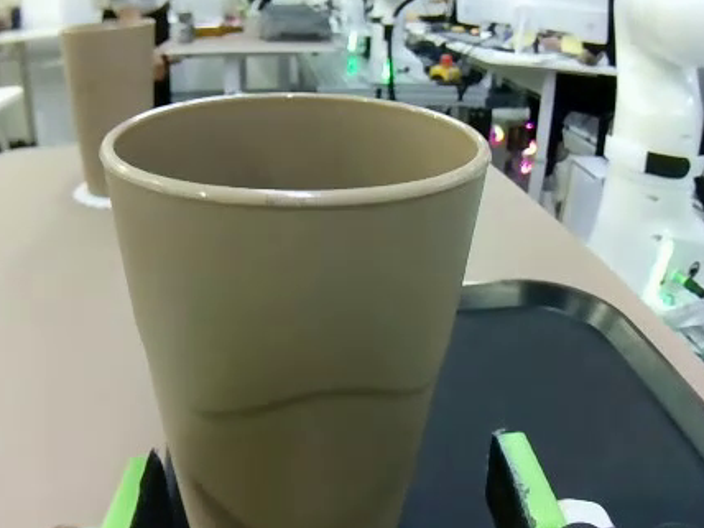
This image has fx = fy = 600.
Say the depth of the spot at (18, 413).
roughly 26.2 centimetres
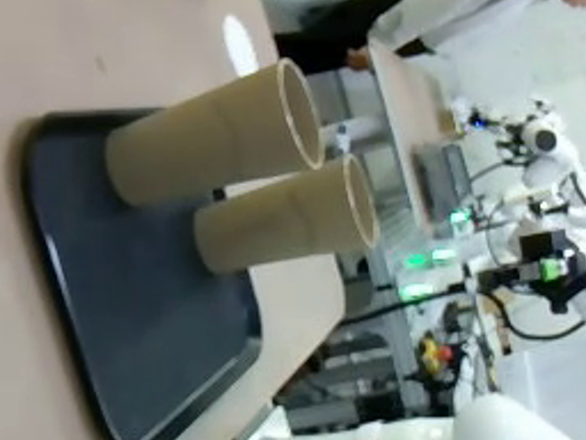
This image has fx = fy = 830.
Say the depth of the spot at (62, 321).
roughly 54.4 centimetres
